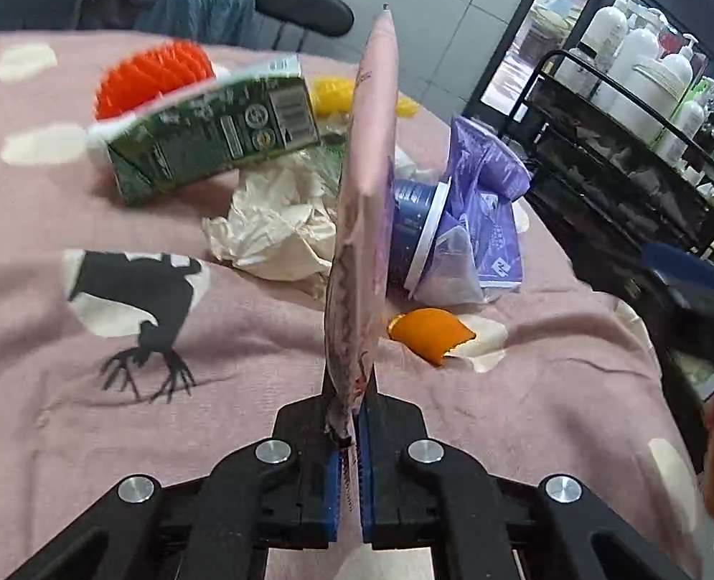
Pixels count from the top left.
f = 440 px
Where in the image can you see the purple wrapper? If something is missing from the image, reply n/a. <482, 204>
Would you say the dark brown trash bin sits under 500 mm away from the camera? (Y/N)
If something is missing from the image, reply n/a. n/a
What distance separates point <416, 553> from the camera in millimetres? Approximately 142 mm
Figure out whether point <176, 536> or point <623, 219> is nearer the camera. Point <176, 536>
What's the range from the camera to the green carton in millimetres? If something is missing from the image, reply n/a. Approximately 213 mm
Distance of the blue cup from the lens in millimetres? If something is missing from the image, reply n/a. Approximately 277 mm
how far away is the flat pink snack packet from the camera in this shot
Report lengths in millimetres. If something is missing from the image, reply n/a. Approximately 70 mm
